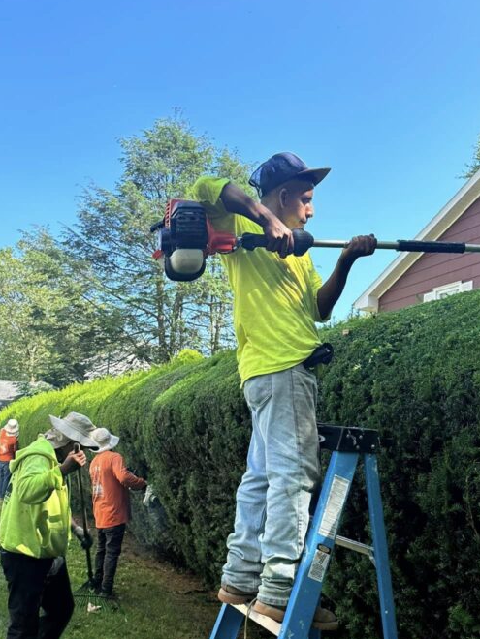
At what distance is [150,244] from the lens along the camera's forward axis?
92.0 feet

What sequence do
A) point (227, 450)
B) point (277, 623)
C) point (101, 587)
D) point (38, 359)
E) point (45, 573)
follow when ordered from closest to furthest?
point (277, 623) → point (45, 573) → point (227, 450) → point (101, 587) → point (38, 359)

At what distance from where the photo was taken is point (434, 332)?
11.0 ft

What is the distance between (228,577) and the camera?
2.45 meters

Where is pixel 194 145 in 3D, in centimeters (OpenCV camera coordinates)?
(-240, -898, 3164)

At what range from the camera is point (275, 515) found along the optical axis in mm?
2305

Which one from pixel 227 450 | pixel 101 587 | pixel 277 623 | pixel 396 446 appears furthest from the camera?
pixel 101 587

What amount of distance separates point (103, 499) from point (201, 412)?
222 cm

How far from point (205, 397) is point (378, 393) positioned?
260 cm

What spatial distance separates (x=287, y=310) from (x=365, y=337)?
1.34 metres

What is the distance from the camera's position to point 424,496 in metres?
2.97

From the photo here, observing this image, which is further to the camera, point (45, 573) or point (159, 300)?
point (159, 300)

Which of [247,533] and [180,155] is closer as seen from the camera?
[247,533]

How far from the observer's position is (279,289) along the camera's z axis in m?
2.77

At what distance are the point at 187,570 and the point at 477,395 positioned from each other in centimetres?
619

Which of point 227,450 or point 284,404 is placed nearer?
point 284,404

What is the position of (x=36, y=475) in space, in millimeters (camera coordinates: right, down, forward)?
(-1493, 1146, 4266)

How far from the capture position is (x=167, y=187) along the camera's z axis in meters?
31.2

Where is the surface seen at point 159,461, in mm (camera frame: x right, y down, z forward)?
(-982, 1728, 7158)

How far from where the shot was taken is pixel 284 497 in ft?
7.63

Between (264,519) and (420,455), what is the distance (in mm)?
989

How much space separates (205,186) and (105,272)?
91.2 feet

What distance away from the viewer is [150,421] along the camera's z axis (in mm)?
7435
